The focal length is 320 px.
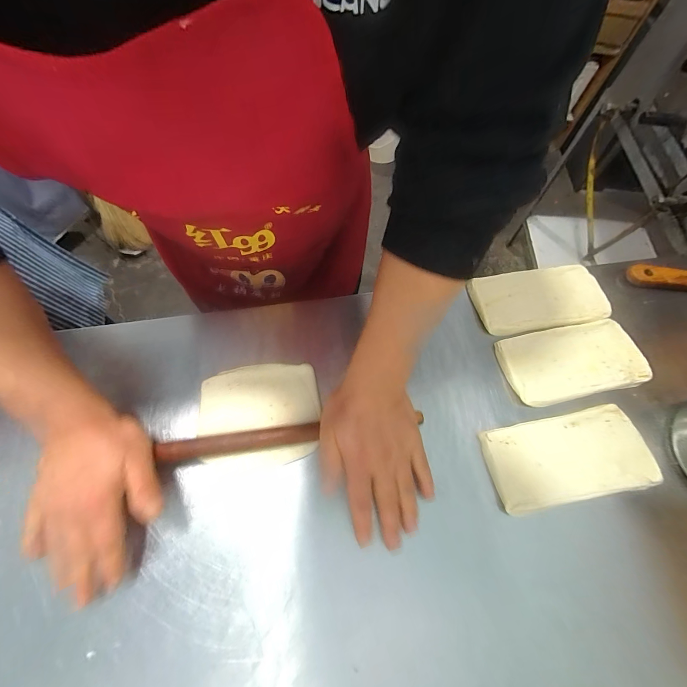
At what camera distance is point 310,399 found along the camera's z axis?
1.256 ft

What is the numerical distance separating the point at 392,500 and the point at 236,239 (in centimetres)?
33.0

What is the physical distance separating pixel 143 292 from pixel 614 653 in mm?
1710

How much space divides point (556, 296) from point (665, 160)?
2.241 feet

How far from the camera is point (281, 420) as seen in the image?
372mm

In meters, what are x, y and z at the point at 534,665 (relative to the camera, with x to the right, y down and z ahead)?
(0.175, 0.295, 0.291)

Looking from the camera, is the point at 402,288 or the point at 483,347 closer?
the point at 402,288

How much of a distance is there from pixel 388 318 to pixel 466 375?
173 mm

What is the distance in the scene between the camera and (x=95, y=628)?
0.29 metres

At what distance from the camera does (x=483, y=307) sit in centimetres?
43.7

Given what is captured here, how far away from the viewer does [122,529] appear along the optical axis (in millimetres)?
297

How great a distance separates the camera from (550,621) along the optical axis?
1.002 ft

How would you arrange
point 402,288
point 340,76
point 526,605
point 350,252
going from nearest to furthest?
point 340,76 → point 402,288 → point 526,605 → point 350,252

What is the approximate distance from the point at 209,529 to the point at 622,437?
0.48 m

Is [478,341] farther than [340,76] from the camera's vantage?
Yes

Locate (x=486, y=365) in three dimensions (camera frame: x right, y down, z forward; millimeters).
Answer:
(186, 28, 416)

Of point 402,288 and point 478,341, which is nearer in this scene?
point 402,288

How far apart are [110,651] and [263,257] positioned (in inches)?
17.02

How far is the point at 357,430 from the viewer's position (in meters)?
0.31

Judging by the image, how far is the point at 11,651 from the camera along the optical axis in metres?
0.29

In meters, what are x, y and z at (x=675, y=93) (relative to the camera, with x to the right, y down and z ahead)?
(0.784, -0.591, 0.752)

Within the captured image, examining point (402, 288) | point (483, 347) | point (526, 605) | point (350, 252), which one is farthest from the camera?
point (350, 252)

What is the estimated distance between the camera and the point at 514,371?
0.40m
